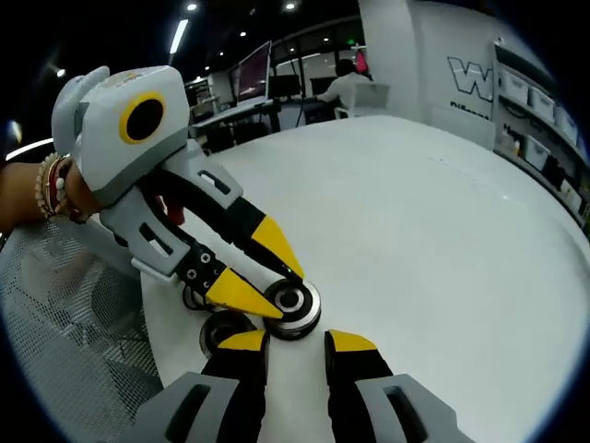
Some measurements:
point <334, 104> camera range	1730mm
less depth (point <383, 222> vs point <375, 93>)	point <383, 222>
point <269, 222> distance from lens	127mm
